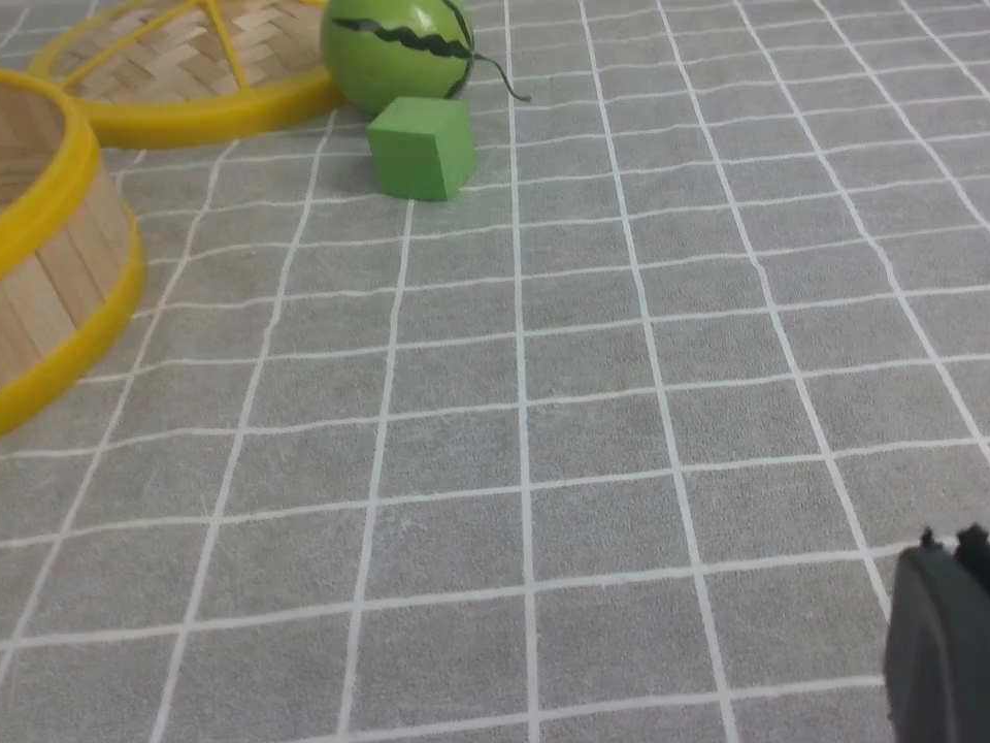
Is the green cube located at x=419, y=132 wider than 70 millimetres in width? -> no
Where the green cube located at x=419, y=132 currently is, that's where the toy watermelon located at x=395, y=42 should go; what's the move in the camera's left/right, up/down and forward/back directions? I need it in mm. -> 18 millimetres right; 54 millimetres down; 40 millimetres back
